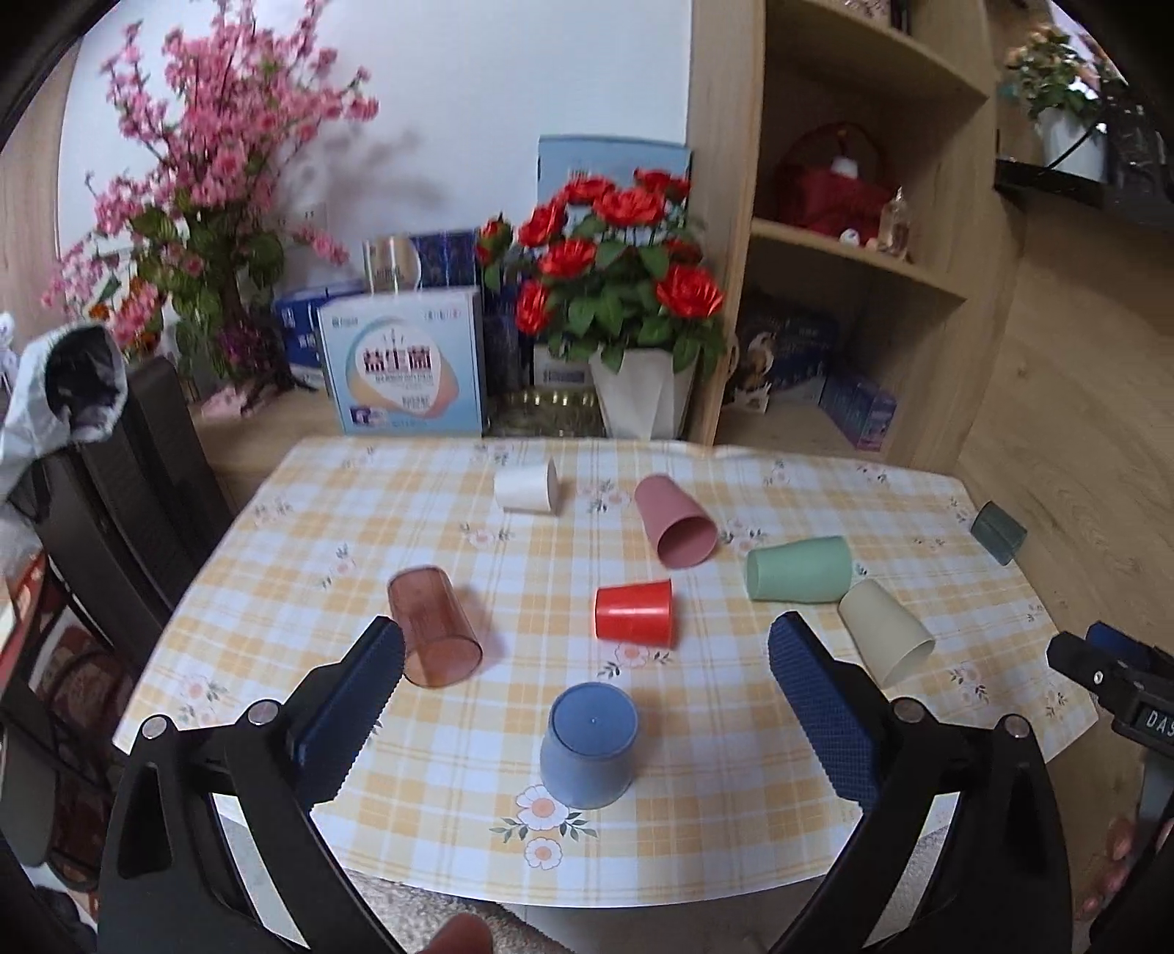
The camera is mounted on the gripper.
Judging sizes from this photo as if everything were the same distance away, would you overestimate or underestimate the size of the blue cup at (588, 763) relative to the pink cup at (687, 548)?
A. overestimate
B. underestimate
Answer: A
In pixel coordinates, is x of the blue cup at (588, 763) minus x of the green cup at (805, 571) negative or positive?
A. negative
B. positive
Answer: A
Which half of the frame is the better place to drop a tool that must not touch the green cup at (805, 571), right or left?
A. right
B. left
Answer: B
